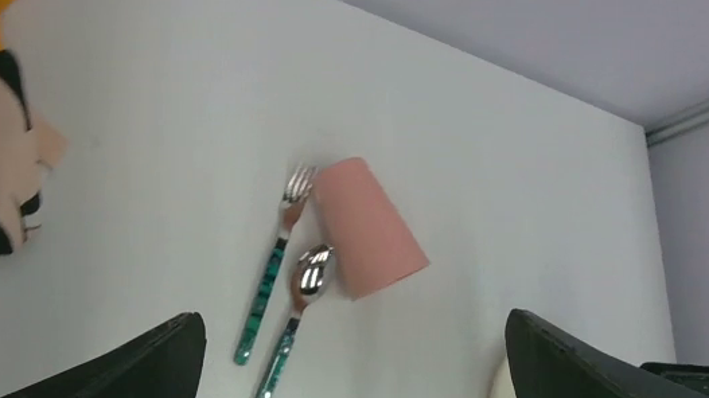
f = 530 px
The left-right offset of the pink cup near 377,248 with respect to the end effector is 22 millimeters to the right.
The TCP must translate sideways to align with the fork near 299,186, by 57 millimeters to the left.
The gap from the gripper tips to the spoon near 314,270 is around 375 millimeters.
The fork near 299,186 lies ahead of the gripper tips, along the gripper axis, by 326 millimeters.
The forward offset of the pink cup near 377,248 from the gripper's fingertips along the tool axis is 243 millimeters.
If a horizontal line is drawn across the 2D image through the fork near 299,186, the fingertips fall below it.
